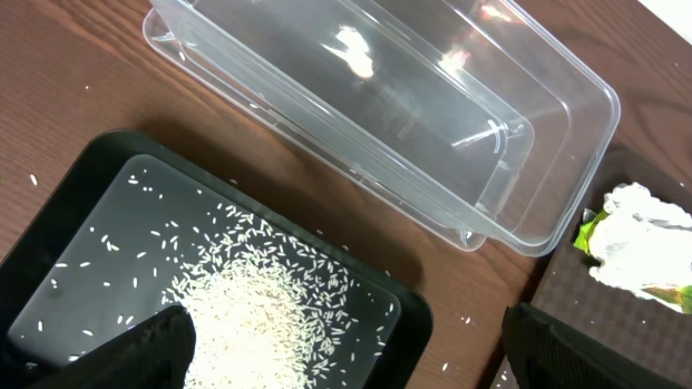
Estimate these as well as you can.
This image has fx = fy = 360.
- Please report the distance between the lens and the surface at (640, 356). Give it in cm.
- Approx. 35.8 centimetres.
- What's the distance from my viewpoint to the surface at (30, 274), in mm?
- Approx. 242 millimetres.
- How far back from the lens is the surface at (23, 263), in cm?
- Approx. 23.4 centimetres.
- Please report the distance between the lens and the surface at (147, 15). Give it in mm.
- Approx. 276 millimetres.
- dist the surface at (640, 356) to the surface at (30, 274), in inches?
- Approx. 20.9 inches.
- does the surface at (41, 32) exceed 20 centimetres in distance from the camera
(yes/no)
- Yes.
